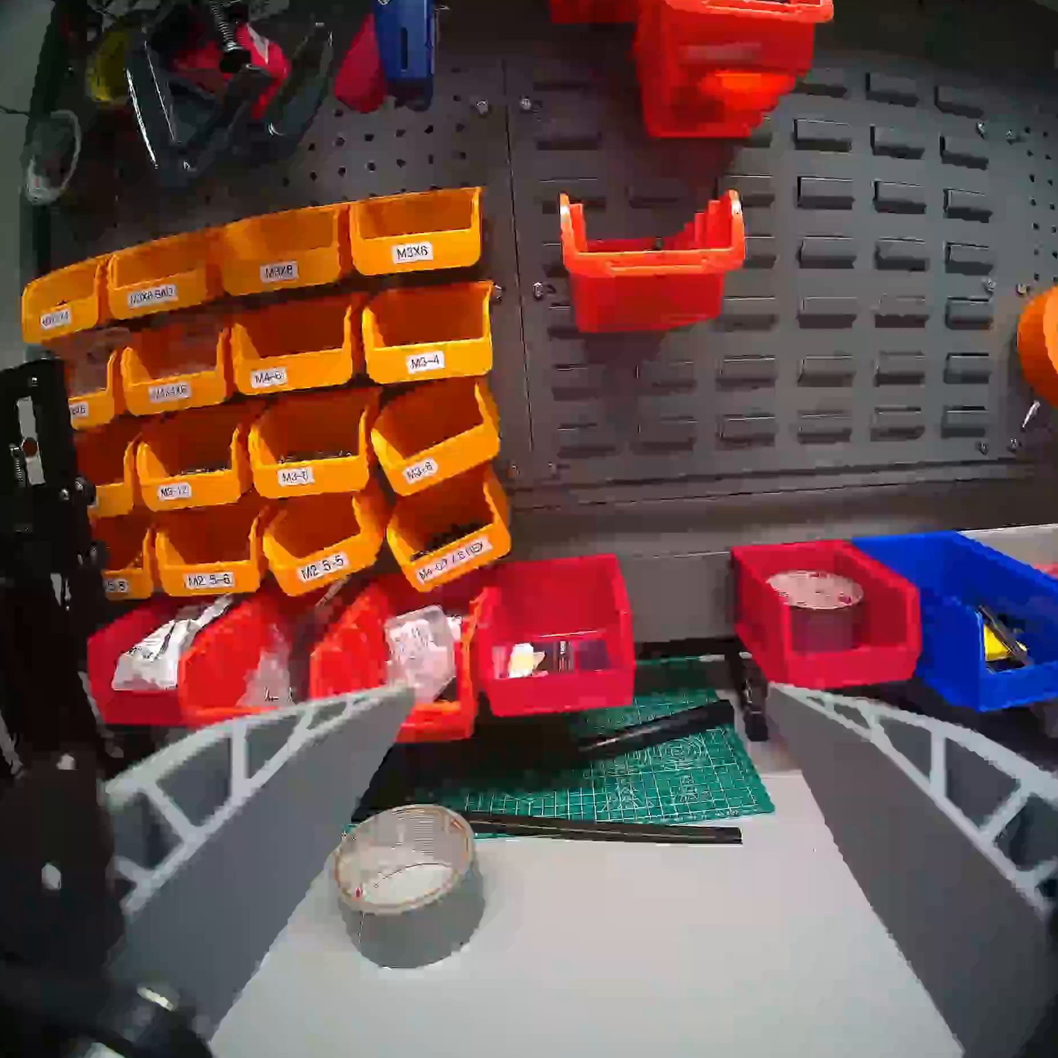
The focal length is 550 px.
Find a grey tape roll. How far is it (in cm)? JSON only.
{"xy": [408, 880], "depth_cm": 34.0}
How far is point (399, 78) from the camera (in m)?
0.292
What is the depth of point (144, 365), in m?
0.399
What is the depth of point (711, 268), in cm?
30.2
